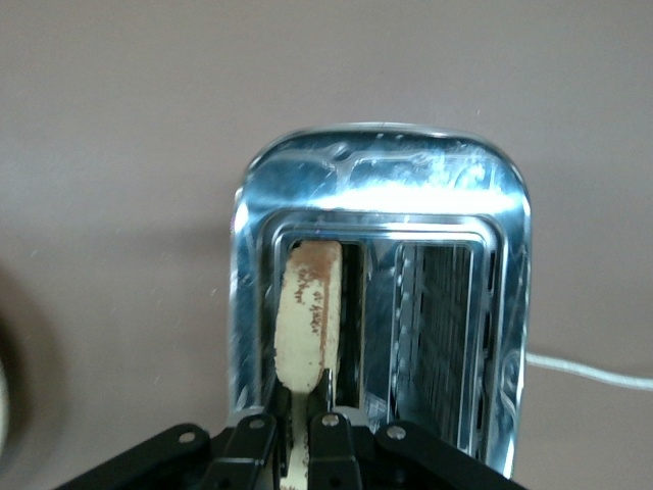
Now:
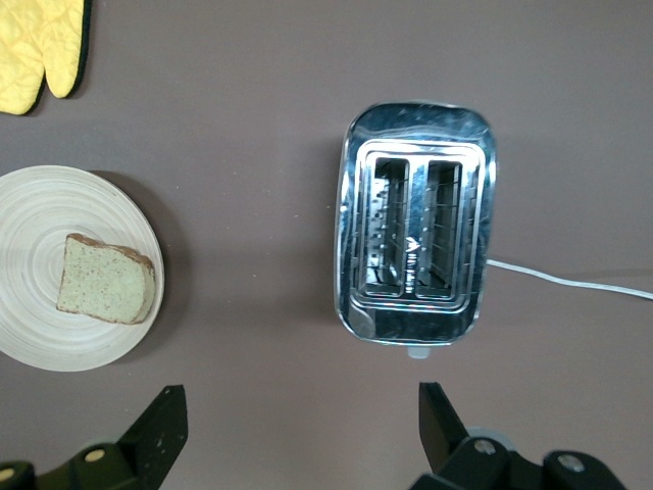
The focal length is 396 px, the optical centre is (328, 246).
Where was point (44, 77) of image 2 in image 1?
out of view
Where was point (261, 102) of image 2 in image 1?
[154, 125]
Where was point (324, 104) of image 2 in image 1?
[249, 124]
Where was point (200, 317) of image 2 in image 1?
[86, 441]
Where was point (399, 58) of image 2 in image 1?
[359, 50]
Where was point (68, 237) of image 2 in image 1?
out of view
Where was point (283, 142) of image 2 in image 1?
[189, 183]
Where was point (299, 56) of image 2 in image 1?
[206, 53]
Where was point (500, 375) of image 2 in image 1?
out of view
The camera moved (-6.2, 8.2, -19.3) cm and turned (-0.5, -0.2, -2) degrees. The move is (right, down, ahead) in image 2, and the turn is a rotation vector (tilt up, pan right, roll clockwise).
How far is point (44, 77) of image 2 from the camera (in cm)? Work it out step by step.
Match in image 1: out of view, so can't triangulate
Depth by eye ≈ 56.6 cm
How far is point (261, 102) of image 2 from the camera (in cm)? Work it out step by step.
Match in image 1: (154, 125)
Lens distortion: small
With the camera's turn undone = (154, 125) rotated by (0.5, 0.2, 2) degrees = (160, 115)
Shift in x = 160 − 261 = -101 px
Pixels from centre = 160 − 328 = -168 px
Depth = (focal length × move right − pixels from centre × move ahead) ÷ shift = (396 × (-6.2) − (-168) × (-19.3)) ÷ (-101) = (-2455.2 − 3242.4) ÷ (-101) = -5697.6 ÷ (-101) = 56.4 cm
